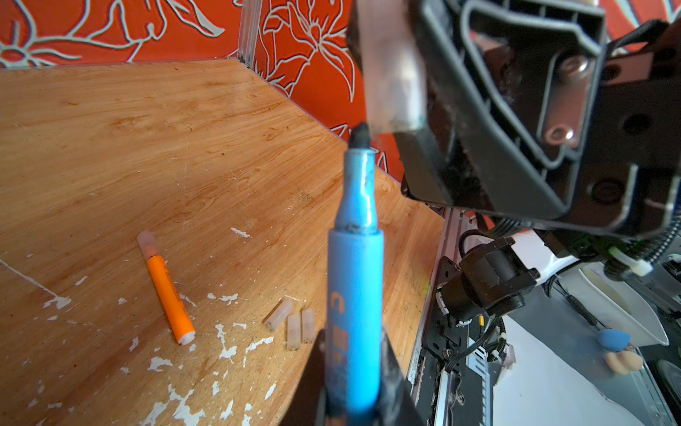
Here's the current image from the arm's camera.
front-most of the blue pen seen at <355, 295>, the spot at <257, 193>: The blue pen seen at <355, 295>
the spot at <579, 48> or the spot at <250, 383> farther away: The spot at <250, 383>
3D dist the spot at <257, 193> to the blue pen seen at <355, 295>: 38 centimetres
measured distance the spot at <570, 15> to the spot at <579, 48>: 1 centimetre
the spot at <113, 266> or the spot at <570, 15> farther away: The spot at <113, 266>
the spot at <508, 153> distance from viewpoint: 7 centimetres
